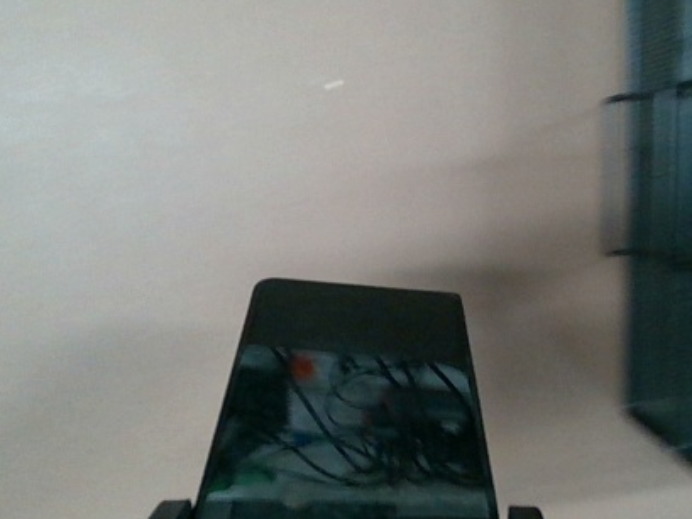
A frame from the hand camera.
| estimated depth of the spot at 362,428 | 15.9 centimeters |
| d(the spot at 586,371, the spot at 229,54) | 27.6 centimeters |
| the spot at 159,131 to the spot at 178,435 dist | 17.0 centimeters |
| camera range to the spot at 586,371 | 39.1 centimeters |
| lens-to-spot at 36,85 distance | 35.1 centimeters |
